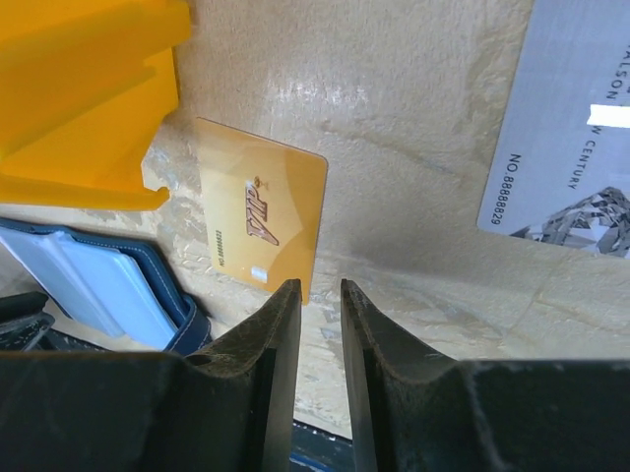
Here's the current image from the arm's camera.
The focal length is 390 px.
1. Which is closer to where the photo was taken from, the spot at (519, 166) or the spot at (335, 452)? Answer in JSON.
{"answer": "spot at (519, 166)"}
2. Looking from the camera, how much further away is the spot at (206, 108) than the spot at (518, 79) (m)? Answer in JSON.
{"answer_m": 0.043}
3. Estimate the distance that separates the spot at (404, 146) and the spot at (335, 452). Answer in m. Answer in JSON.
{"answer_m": 0.260}
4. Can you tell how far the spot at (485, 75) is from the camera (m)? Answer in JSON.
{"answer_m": 0.097}
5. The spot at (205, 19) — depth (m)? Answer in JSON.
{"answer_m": 0.116}
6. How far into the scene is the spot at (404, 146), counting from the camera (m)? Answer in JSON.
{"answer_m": 0.118}
